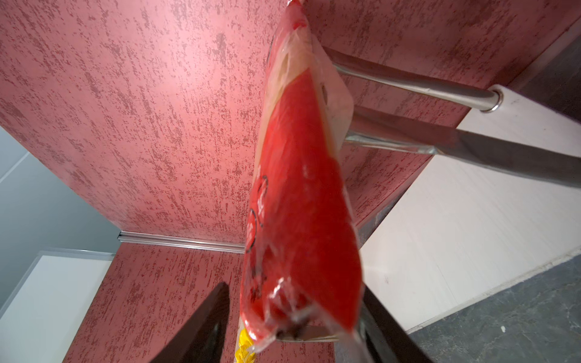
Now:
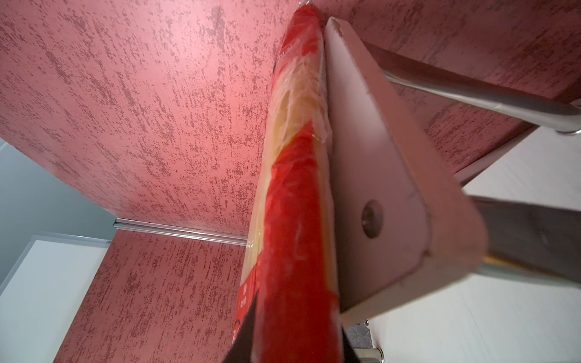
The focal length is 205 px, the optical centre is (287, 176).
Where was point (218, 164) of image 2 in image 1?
[219, 165]
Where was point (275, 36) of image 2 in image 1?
[264, 52]
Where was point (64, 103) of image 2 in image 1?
[91, 115]
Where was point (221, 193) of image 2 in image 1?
[222, 195]
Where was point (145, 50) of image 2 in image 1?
[164, 68]
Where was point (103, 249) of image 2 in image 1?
[107, 261]
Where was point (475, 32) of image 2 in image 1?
[410, 43]
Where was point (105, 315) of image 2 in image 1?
[108, 326]
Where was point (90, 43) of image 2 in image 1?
[121, 64]
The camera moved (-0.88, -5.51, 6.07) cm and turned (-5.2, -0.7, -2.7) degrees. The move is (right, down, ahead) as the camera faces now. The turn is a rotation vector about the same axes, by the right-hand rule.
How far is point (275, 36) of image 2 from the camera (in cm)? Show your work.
In image 1: (264, 52)
Lens distortion: small, but non-square pixels can throw off triangulation
Estimated depth ≈ 23.5 cm
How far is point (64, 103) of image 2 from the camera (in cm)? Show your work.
In image 1: (91, 115)
Lens distortion: small
Corrected for the turn = (91, 115) rotated by (5.2, 0.7, 2.7) degrees = (93, 86)
Disparity in x = 93 - 64 = 29 px
Pixels from centre = 93 - 287 = -194 px
Depth = (focal length × move right - pixels from centre × move ahead) / disparity = (205 × (-0.88) - (-194) × 6.07) / 29 = (-180.4 - (-1177.58)) / 29 = 997.18 / 29 = 34.4 cm
